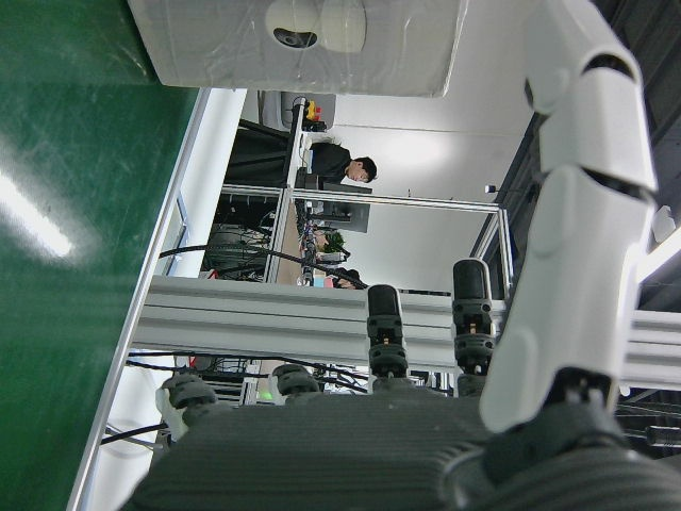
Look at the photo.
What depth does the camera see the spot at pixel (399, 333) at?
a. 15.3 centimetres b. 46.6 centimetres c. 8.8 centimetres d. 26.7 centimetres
d. 26.7 centimetres
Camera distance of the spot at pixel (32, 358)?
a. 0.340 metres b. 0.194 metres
b. 0.194 metres
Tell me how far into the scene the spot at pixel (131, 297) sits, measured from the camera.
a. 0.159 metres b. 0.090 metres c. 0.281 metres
c. 0.281 metres
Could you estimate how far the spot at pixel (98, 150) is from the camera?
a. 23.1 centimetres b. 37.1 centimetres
a. 23.1 centimetres
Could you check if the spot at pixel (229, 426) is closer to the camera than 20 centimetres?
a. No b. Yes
b. Yes
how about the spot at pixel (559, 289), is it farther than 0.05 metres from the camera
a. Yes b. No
a. Yes
